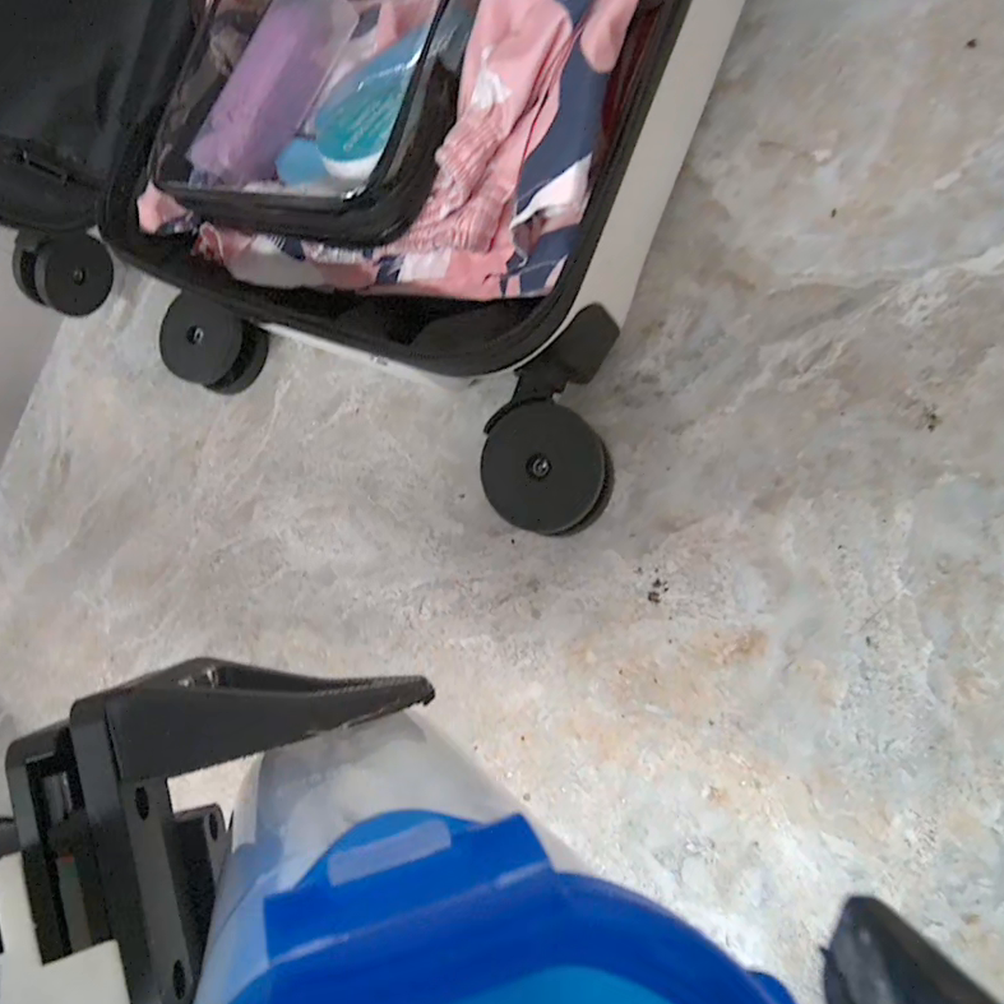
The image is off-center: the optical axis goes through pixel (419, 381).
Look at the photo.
Tell me the x, y and z of the wheel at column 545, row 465 as seen from the camera, in cm, with x right, y down, z forward.
(7.6, 0.6, 40.6)
